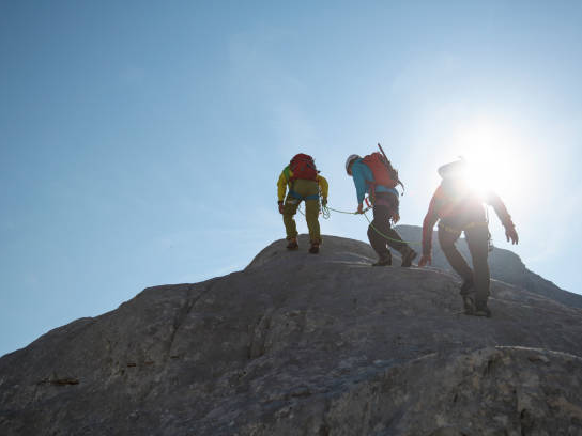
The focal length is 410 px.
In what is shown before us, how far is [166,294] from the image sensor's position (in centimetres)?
890

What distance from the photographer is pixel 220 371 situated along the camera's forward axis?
6576mm

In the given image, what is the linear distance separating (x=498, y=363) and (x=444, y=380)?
457mm

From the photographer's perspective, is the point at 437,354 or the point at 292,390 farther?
the point at 292,390

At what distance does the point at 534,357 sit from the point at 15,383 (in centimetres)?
841

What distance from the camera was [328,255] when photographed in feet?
38.4

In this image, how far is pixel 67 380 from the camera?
7267mm

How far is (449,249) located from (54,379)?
7639 millimetres

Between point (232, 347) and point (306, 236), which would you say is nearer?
point (232, 347)

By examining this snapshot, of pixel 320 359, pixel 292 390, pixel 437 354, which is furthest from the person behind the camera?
pixel 320 359

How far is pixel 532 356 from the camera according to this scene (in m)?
3.38

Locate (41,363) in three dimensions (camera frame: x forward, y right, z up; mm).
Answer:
(7914, -4765, -2789)

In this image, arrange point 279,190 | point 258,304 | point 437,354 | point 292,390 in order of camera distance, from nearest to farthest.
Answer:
point 437,354
point 292,390
point 258,304
point 279,190

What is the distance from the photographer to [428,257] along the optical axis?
8414 mm

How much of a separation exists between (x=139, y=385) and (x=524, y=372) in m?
5.64

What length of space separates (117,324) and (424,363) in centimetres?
632

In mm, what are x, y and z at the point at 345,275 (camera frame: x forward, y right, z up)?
(9137, 1194, -1267)

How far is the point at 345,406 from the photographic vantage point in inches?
147

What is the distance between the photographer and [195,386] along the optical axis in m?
6.15

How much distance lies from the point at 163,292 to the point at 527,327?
706 centimetres

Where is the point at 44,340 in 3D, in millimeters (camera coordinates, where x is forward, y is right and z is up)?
(9014, -5357, -2665)

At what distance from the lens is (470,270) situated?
7.95m

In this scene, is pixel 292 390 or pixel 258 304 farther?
pixel 258 304
